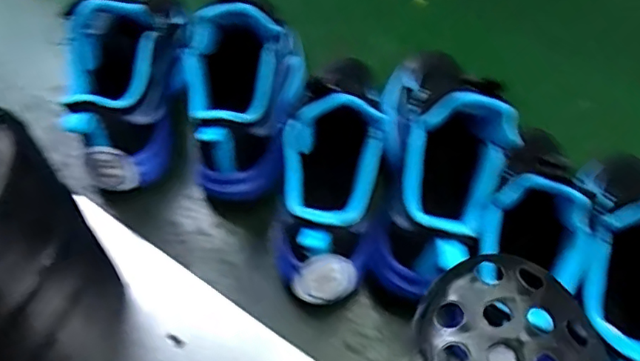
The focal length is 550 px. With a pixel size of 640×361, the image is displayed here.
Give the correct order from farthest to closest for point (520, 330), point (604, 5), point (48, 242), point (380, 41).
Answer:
point (604, 5), point (380, 41), point (48, 242), point (520, 330)

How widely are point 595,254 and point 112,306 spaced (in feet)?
1.190

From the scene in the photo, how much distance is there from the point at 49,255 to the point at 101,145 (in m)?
0.169

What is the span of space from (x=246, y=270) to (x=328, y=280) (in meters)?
0.098

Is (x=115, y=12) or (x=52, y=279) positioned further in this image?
(x=115, y=12)

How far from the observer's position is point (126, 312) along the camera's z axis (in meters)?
0.447

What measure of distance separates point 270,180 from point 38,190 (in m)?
0.220

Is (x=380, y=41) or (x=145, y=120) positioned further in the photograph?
(x=380, y=41)

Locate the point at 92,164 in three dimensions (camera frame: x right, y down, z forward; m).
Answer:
(-0.202, -0.014, 0.496)

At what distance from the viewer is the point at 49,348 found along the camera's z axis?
37.4 centimetres

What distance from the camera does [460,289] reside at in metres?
0.198

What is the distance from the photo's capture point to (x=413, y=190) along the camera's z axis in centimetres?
42.8

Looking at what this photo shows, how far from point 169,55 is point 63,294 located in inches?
10.71

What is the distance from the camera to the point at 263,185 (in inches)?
20.17

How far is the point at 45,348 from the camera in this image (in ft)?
1.216

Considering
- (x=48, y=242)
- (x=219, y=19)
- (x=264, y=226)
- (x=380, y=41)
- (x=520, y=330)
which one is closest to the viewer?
(x=520, y=330)

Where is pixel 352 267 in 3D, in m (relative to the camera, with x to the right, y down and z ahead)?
(0.026, 0.069, 0.439)

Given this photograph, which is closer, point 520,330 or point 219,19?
point 520,330

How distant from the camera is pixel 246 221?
1.724 feet

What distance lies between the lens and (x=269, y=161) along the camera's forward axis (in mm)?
503

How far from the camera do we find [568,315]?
0.634ft

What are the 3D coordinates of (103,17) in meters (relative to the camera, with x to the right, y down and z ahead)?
(-0.191, -0.144, 0.494)

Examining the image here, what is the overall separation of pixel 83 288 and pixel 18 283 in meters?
0.059
